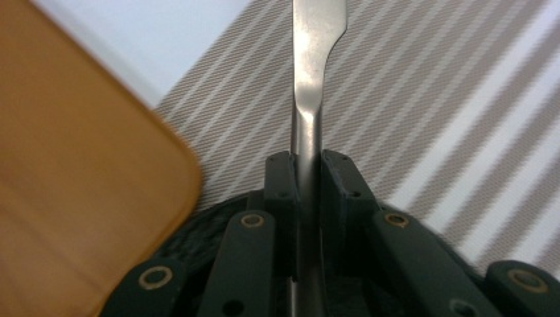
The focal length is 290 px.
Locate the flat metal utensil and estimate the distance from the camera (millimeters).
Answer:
[307, 93], 96mm
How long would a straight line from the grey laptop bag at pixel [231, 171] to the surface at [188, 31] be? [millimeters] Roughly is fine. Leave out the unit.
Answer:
not found
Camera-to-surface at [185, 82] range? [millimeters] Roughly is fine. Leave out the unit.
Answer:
192
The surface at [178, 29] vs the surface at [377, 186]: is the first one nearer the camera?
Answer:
no
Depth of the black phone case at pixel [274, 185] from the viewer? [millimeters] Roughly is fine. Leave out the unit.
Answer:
not in this picture
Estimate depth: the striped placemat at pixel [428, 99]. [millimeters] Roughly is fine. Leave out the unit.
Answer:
174
